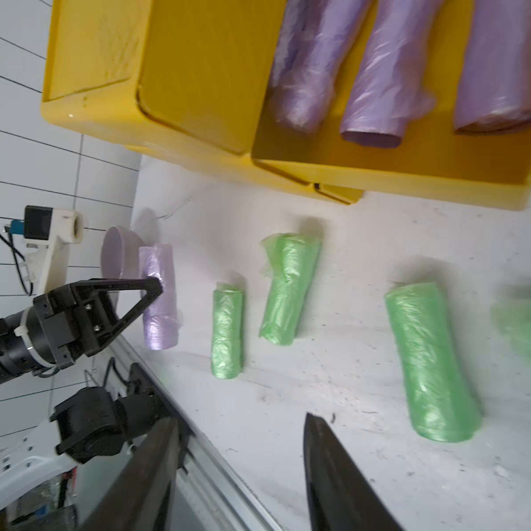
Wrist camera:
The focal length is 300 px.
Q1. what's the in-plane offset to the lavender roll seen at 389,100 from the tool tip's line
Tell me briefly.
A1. The move is 8.2cm to the right and 9.1cm up.

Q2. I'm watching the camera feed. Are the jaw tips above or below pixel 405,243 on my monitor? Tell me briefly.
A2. The jaw tips appear below pixel 405,243 in the shot.

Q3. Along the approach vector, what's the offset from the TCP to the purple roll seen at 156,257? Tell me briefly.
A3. The purple roll seen at 156,257: 22.8cm.

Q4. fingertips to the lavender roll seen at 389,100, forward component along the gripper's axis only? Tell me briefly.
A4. It's 12.5cm.

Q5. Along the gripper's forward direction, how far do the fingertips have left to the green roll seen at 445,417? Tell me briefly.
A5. Approx. 7.7cm.

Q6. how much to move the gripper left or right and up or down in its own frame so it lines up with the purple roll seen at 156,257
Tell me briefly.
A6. You'd move 9.2cm to the left and 4.8cm down.

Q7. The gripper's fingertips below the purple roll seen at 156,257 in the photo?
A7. Yes.

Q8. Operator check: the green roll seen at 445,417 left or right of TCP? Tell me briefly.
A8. The green roll seen at 445,417? right.

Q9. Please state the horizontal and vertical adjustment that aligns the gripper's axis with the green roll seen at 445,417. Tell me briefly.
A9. Move the gripper 14.0cm to the right and 8.9cm down.

